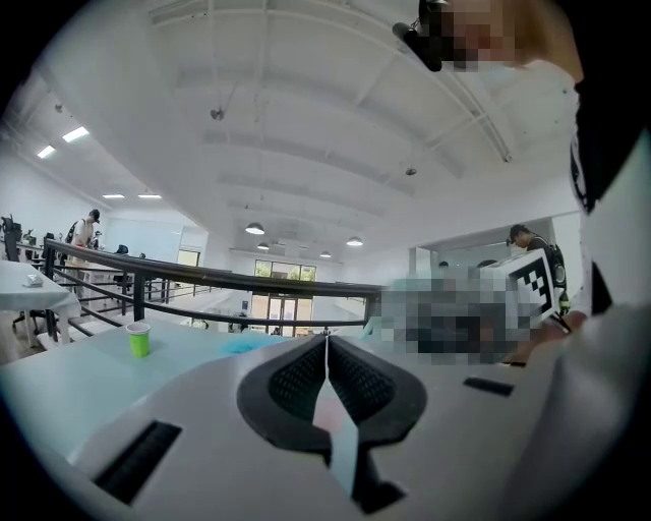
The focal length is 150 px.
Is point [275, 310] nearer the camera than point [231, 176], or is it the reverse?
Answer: point [231, 176]
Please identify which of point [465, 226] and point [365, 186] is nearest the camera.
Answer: point [465, 226]
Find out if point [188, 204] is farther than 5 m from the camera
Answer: no
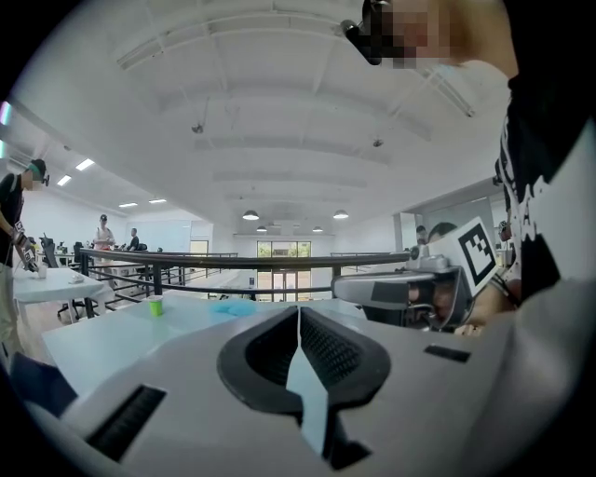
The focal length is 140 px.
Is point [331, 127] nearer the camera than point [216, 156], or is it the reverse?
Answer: point [331, 127]
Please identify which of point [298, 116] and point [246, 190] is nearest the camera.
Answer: point [298, 116]
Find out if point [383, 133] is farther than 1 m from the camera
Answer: yes
